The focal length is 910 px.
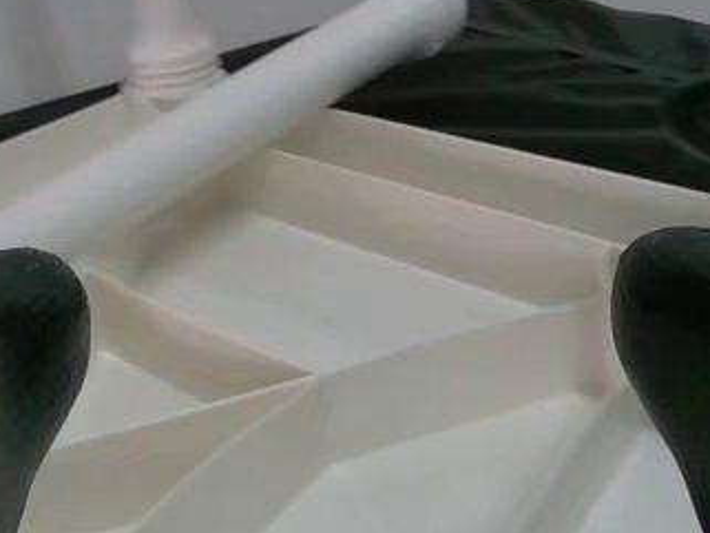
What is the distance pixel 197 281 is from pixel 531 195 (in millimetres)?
137

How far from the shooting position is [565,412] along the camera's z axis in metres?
0.280

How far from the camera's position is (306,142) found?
41.3 centimetres

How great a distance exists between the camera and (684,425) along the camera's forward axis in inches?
3.70

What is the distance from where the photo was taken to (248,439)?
246 mm

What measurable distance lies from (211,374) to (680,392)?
212mm

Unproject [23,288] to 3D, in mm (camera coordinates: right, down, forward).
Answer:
(-32, 2, 85)

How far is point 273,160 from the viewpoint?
401 millimetres

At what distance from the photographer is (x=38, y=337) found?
0.085m

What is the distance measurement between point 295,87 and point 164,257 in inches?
3.60

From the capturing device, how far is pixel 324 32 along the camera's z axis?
40.6 cm

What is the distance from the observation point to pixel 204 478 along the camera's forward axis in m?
0.240

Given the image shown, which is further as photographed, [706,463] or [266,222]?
[266,222]

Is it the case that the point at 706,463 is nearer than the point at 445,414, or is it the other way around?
the point at 706,463

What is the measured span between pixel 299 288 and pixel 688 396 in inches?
10.56

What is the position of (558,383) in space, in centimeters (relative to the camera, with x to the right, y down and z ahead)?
(6.3, 3.7, 29.3)

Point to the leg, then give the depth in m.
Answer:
(224, 120), 0.359 m

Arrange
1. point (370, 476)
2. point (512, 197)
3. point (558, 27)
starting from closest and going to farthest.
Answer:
1. point (370, 476)
2. point (512, 197)
3. point (558, 27)
